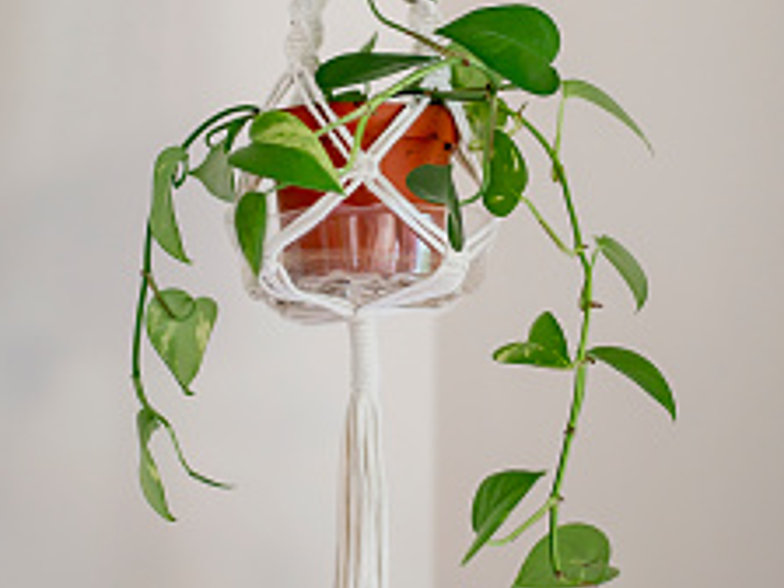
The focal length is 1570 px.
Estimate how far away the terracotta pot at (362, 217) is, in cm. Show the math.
Edge pixels: (277, 210), (444, 211)
Real size ~ 11.0 cm
Size in the image = sqrt((444 - 277)**2 + (211 - 210)**2) = 167 px
Distance from the camera = focal length * real size / size in the image = 1570 * 11.0 / 167 = 103.4 cm
